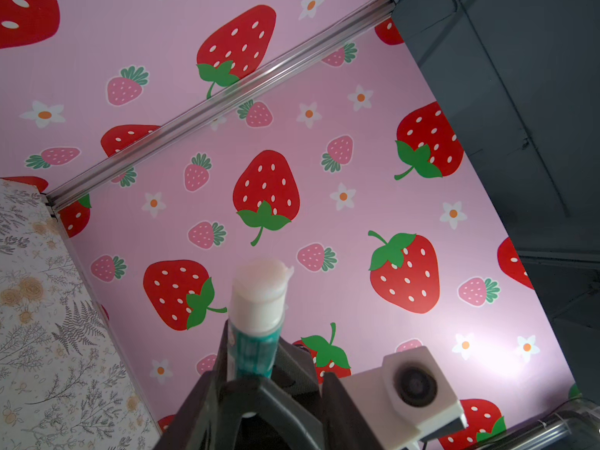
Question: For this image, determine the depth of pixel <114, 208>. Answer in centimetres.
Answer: 60.1

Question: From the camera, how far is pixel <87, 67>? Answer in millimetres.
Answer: 382

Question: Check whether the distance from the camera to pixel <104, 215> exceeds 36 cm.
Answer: Yes.

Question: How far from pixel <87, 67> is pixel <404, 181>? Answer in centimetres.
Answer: 65.0

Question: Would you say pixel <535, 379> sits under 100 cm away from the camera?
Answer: Yes.

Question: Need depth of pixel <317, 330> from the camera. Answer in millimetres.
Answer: 617

